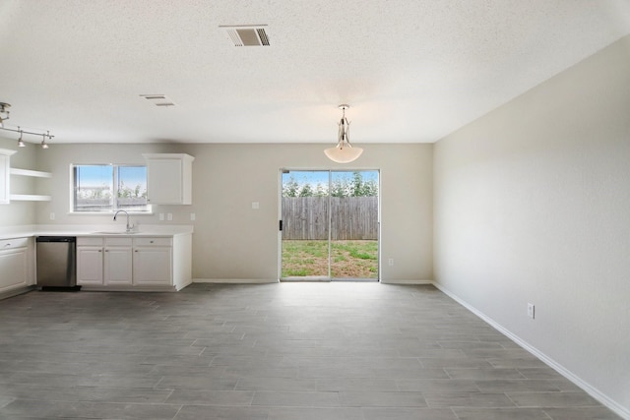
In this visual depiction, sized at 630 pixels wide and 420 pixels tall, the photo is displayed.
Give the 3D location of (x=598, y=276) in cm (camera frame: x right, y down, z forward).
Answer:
(198, 47, 216)

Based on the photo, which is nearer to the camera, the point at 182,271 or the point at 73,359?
the point at 73,359

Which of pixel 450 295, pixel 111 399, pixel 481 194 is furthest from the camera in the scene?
pixel 450 295

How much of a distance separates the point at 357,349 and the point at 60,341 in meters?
2.87

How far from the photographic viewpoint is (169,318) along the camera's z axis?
143 inches

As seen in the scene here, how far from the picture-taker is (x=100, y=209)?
17.7 feet

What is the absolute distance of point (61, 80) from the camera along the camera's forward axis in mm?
2695

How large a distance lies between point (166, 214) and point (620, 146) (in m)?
5.67

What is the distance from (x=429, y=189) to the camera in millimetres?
5328

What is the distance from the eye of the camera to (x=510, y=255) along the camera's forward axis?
3.14 m

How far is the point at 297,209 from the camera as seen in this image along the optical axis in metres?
5.50

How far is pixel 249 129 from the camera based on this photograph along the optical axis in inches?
171

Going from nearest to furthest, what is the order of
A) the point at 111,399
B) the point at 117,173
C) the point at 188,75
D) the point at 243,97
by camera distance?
the point at 111,399
the point at 188,75
the point at 243,97
the point at 117,173

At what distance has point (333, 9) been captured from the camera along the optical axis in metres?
1.72

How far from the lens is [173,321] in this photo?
3.53m

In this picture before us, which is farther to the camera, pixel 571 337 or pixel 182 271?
pixel 182 271

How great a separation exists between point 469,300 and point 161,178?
16.0ft

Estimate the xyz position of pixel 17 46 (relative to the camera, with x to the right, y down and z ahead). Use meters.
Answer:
(-2.06, -1.13, 2.13)

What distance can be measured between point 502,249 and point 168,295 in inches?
174

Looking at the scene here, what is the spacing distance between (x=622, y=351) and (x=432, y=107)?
102 inches

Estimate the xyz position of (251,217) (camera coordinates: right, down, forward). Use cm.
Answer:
(-110, 14, 535)

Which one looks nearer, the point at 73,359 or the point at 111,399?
the point at 111,399

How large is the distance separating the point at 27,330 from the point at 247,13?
3.89 m
